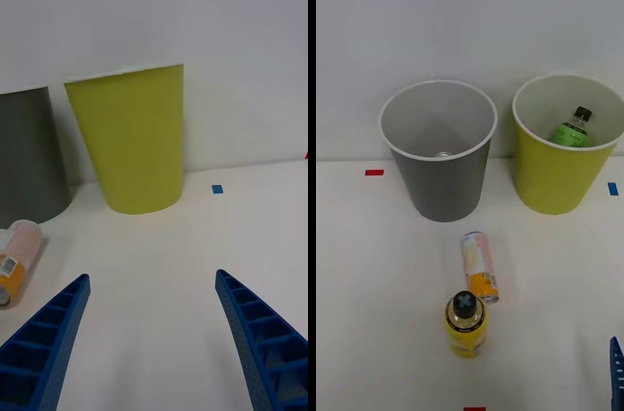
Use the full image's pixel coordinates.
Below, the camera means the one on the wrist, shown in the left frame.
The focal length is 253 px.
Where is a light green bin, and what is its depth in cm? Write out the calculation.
Location: (131, 136)
Endpoints: (123, 74), (146, 212)
Apparent size = √((146 − 123)² + (212 − 74)²) = 140 px
Physical size ≈ 22.5 cm
Depth = focal length × physical size ÷ apparent size = 253 × 22.5 ÷ 140 = 40.7 cm
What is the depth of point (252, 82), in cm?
49.9
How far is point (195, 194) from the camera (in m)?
0.49
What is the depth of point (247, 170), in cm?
56.2
